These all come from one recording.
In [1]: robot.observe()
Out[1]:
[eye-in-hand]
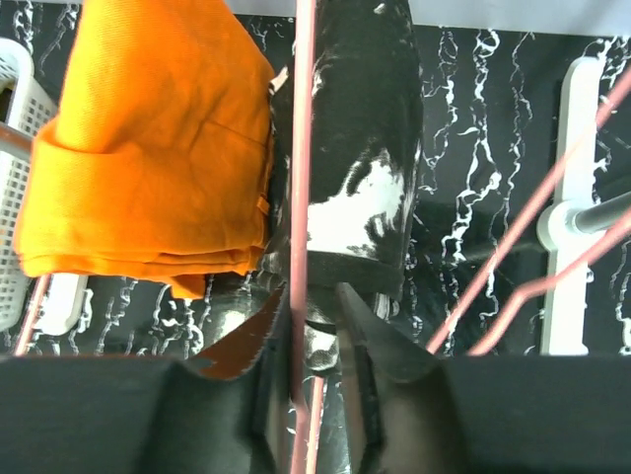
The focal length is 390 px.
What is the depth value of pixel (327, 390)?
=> Approximately 0.423 m.
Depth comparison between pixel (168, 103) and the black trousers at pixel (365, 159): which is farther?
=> Pixel (168, 103).
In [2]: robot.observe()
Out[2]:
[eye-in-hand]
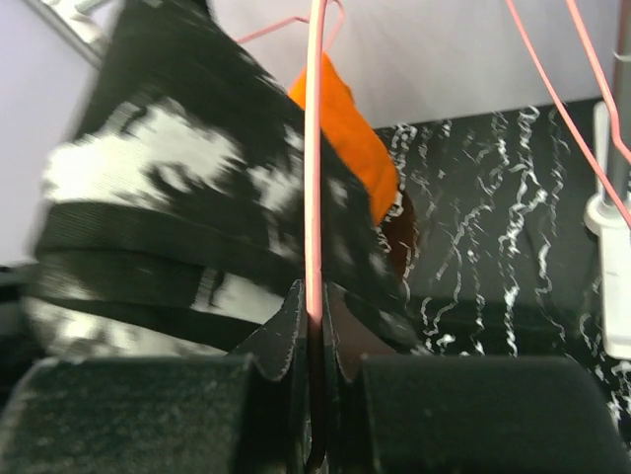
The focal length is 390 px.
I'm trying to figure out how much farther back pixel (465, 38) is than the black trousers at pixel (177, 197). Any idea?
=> Approximately 0.425 m.
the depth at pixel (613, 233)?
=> Approximately 0.466 m.
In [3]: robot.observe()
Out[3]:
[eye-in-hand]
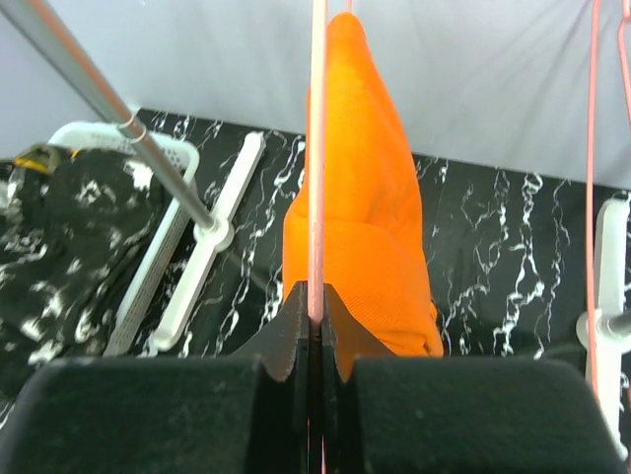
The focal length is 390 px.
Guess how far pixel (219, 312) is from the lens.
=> Approximately 0.570 m.
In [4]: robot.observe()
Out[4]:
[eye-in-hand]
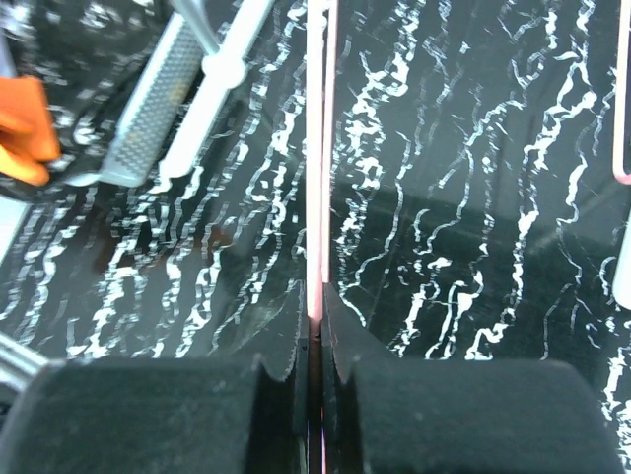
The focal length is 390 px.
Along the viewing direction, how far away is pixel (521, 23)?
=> Approximately 0.482 m.
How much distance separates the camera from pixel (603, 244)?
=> Approximately 0.389 m.
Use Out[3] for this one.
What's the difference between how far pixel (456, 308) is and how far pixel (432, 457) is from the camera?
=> Approximately 0.499 m.
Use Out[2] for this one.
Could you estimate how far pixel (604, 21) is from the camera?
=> Approximately 0.504 m.
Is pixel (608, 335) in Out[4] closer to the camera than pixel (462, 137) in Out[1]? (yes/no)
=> Yes.
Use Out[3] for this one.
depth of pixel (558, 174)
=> Approximately 0.580 m.
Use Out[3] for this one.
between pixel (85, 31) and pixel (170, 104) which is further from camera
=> Pixel (170, 104).
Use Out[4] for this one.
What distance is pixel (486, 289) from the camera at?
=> Approximately 0.408 m.
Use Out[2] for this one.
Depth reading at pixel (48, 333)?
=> Approximately 0.121 m.
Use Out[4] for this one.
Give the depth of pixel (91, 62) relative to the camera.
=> Approximately 0.545 m.
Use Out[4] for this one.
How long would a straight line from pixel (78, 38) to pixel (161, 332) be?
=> Approximately 0.425 m.
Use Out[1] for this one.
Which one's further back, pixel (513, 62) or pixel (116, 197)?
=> Pixel (513, 62).
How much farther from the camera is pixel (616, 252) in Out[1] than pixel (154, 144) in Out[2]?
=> 0.256 m.
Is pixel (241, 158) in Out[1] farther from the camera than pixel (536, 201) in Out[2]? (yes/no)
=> No.
